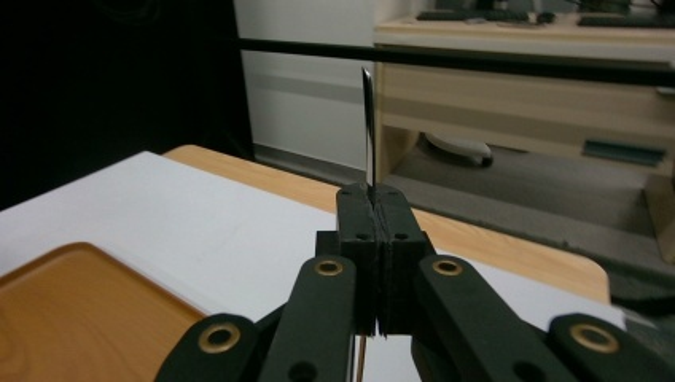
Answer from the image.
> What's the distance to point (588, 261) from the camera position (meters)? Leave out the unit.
0.428
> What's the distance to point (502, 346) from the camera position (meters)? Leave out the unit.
0.050
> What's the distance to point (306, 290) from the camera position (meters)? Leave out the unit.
0.063
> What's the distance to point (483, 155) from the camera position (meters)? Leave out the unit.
1.822
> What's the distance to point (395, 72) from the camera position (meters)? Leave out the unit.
1.394
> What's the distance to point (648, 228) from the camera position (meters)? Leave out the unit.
1.383
